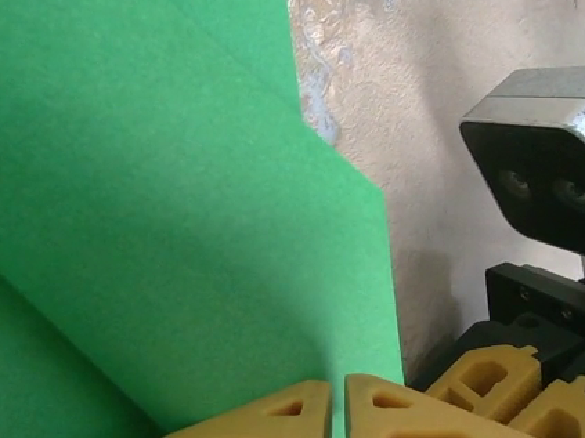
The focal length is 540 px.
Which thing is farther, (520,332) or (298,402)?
(520,332)

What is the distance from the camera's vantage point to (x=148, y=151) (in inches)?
2.75

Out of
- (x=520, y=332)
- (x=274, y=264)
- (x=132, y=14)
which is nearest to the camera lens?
(x=132, y=14)

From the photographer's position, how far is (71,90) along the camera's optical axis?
0.062m

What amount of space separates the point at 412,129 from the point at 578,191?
4.5 cm

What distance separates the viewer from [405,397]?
0.081 m

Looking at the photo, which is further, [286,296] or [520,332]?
[520,332]

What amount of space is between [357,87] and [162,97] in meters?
0.060

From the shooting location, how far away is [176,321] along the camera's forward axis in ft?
0.248

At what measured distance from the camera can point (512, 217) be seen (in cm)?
14.4

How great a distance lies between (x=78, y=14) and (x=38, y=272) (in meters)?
0.030

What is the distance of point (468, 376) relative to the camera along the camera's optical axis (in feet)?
0.456

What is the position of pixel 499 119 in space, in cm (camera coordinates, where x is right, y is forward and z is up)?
(4.8, 12.2, 2.3)

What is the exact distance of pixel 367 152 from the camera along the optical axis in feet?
0.411

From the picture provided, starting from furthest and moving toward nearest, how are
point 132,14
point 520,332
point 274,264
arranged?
point 520,332
point 274,264
point 132,14

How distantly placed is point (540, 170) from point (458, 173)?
0.150ft

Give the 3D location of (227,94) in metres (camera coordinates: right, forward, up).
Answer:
(-0.009, 0.079, 0.018)

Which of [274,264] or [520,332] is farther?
[520,332]

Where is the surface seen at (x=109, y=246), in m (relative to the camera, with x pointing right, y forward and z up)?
(-0.022, 0.068, -0.003)

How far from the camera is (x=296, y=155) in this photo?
0.090 meters

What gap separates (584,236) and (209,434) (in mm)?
97

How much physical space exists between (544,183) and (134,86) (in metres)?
0.095

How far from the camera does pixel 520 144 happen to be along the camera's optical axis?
11.9cm
